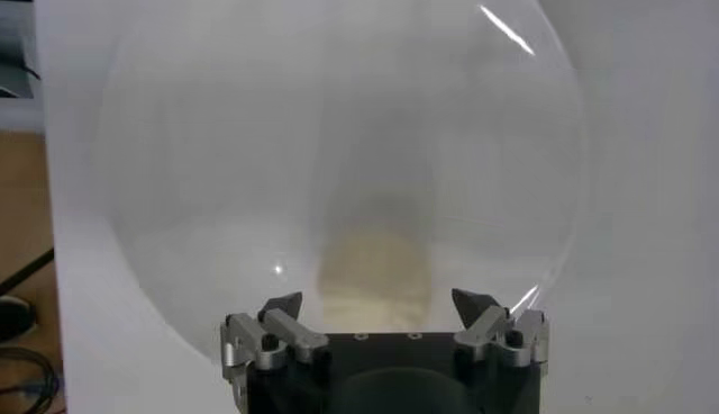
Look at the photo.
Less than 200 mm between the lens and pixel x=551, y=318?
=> No
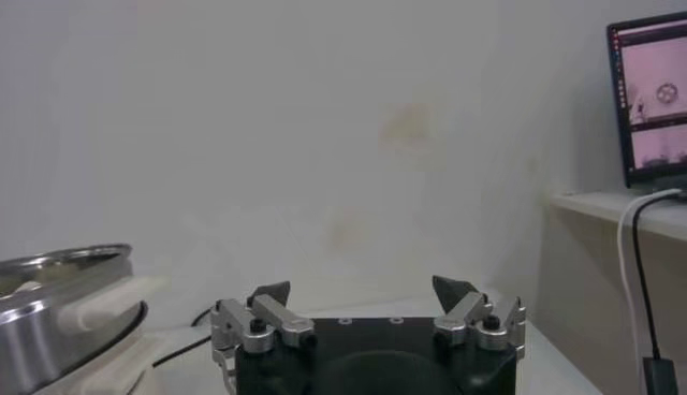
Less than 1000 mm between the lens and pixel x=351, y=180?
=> Yes
